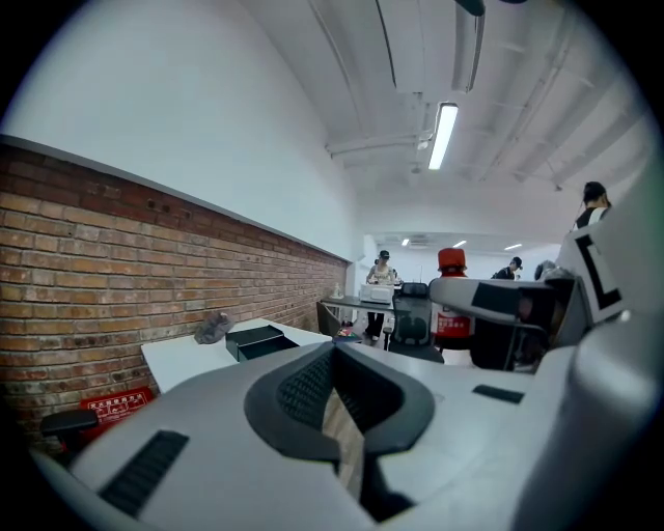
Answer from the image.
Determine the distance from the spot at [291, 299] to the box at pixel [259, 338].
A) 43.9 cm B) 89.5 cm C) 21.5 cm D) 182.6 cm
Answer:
B
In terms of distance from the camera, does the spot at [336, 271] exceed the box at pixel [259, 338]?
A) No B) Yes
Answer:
B
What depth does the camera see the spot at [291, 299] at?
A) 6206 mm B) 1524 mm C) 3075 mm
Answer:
B
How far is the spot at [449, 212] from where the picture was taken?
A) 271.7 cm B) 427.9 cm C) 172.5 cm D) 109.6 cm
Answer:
A
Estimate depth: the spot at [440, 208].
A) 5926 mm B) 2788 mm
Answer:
B
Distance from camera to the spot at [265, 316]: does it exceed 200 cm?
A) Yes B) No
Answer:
B
